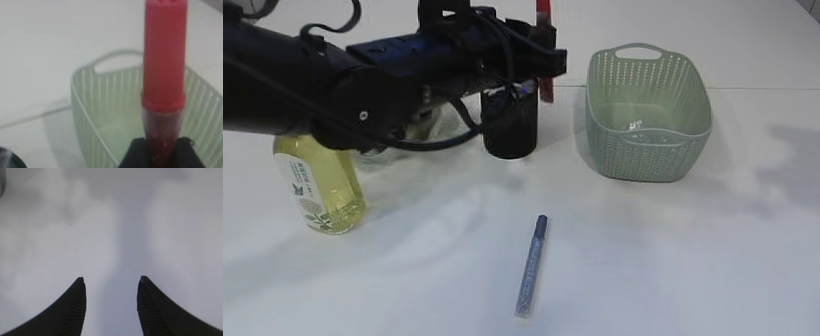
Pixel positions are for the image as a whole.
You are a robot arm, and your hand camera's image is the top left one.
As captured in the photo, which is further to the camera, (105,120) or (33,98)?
(33,98)

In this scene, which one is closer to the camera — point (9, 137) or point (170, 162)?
point (170, 162)

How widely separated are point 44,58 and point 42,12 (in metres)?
0.167

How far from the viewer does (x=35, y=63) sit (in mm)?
553

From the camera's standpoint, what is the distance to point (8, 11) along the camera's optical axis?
68.6 centimetres

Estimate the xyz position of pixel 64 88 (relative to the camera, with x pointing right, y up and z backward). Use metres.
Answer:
(-0.068, -0.007, -0.510)

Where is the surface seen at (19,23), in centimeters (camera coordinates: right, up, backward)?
(-16.9, 11.2, -65.2)

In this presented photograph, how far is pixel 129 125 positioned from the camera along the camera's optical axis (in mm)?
447

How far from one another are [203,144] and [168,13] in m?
0.356

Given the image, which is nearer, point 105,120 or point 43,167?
point 43,167

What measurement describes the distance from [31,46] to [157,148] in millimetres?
515

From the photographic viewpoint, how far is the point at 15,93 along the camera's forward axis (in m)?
0.492

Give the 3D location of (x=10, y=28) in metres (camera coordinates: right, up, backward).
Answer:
(-0.180, 0.100, -0.634)

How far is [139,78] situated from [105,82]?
0.048 m

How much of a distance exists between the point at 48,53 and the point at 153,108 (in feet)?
1.627

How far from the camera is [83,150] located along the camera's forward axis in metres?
0.389

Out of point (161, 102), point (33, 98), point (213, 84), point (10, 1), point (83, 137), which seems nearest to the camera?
point (161, 102)

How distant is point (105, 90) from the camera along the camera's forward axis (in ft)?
1.340

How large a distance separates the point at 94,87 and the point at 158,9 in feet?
1.020

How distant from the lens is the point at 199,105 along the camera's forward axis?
0.415 m

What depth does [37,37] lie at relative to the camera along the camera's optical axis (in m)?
0.619

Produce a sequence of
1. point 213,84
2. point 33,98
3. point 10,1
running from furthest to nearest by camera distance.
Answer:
point 10,1
point 213,84
point 33,98

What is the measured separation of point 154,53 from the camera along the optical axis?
0.093 meters
